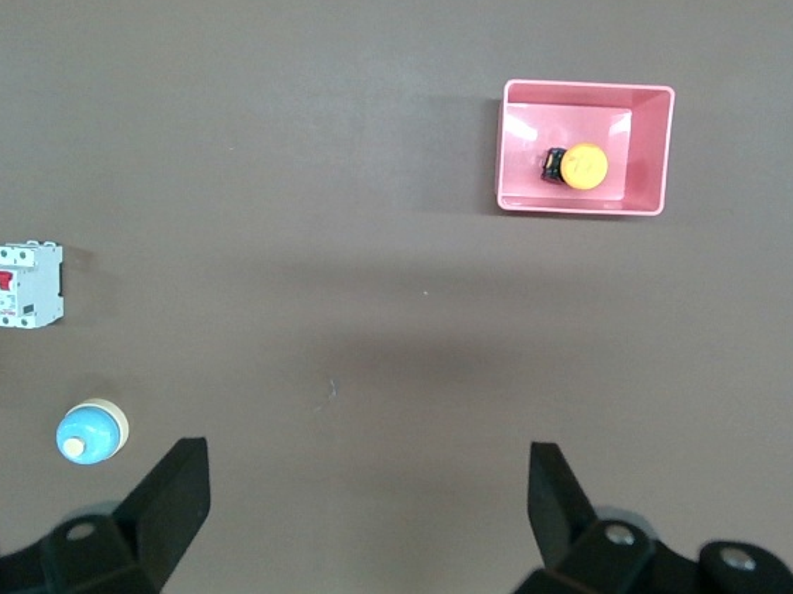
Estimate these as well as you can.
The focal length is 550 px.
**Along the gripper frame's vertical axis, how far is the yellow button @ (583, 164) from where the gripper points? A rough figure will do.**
Up by 4 in.

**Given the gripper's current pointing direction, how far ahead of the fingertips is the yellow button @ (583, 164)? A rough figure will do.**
~12 in.

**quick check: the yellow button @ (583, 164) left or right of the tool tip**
Right.

